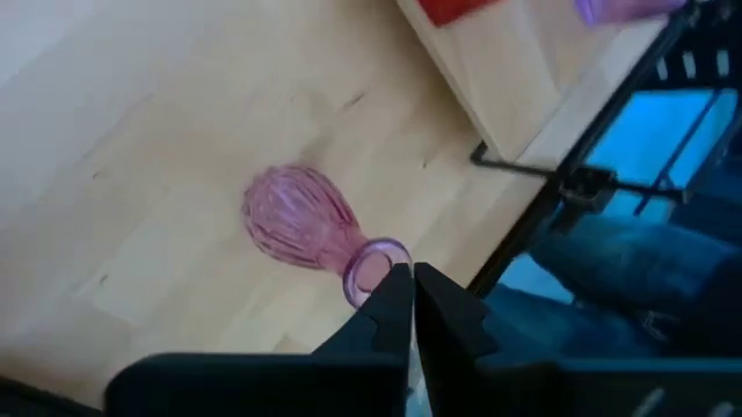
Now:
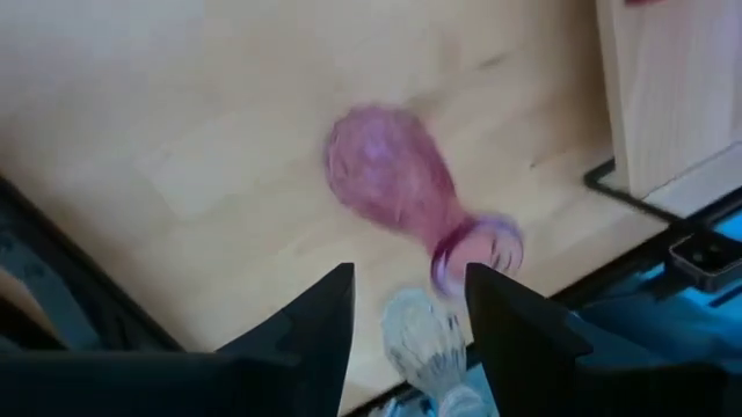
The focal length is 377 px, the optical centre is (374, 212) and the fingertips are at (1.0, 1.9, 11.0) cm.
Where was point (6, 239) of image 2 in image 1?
out of view
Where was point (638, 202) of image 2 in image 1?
[516, 166]
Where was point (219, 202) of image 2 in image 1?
[165, 296]
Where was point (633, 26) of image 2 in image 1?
[451, 42]
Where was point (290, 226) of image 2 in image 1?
[236, 294]
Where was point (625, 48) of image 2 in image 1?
[451, 58]
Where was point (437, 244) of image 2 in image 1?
[344, 272]
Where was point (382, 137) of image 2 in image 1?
[285, 193]
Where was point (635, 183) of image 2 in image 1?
[506, 155]
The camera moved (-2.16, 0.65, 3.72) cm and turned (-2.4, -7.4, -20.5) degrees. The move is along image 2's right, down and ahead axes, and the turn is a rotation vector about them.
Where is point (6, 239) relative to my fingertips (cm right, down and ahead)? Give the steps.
Match in image 1: out of view, so can't triangulate
Estimated depth ≈ 19.1 cm
Right of the camera ≈ -18.9 cm
Down from the camera ≈ 1.4 cm
From the fingertips = (right, down, depth) - fingertips = (-18.9, 1.4, 19.1) - (1.0, 1.9, 11.0) = (-19.9, -0.5, 8.1) cm
Between the fingers? no
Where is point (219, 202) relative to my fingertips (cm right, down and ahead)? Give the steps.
Match in image 1: (165, 296)
Lens distortion: small
With the camera's turn undone = (165, 296) rotated by (2.4, 7.4, 20.5) degrees = (213, 210)
Parallax in y = 210 - 202 = 8 px, too small to triangulate
Estimated depth ≈ 23.8 cm
Right of the camera = (x - centre x) * depth / focal length = (219 - 374) * 23.8 / 377 = -9.8 cm
Down from the camera = (y - centre y) * depth / focal length = (202 - 212) * 23.8 / 377 = -0.6 cm
From the fingertips = (right, down, depth) - fingertips = (-9.8, -0.6, 23.8) - (1.0, 1.9, 11.0) = (-10.8, -2.5, 12.8) cm
Between the fingers? no
